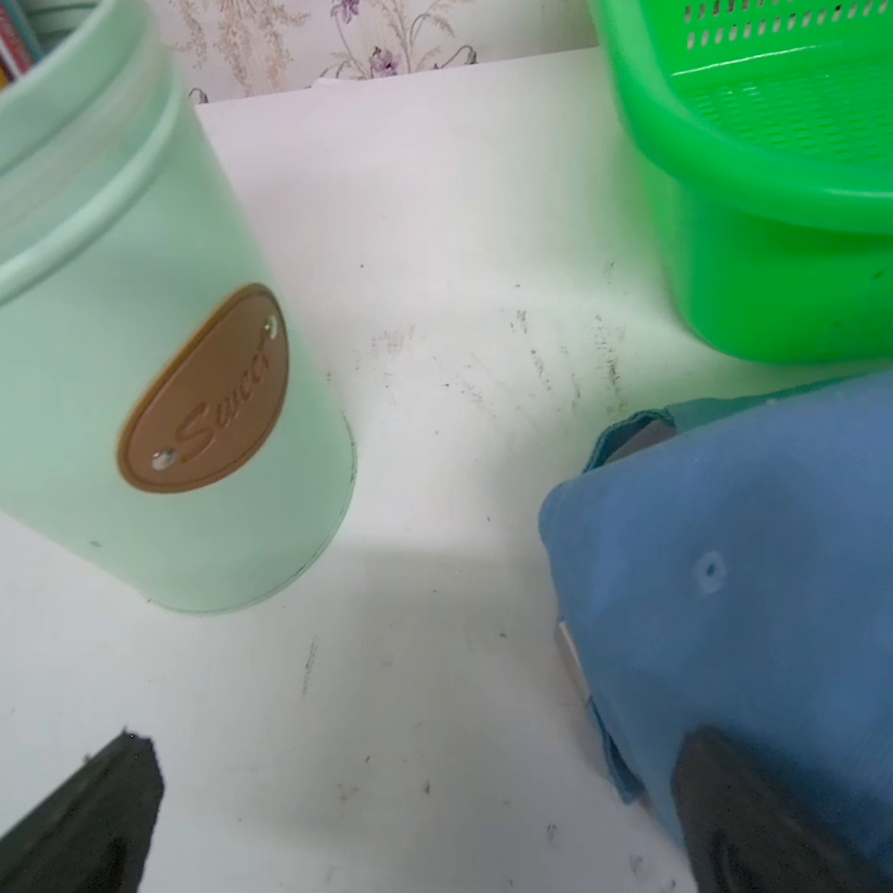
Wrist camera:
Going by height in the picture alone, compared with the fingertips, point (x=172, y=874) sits lower.
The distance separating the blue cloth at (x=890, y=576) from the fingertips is 0.078 m.
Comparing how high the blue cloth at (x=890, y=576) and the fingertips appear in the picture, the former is higher.
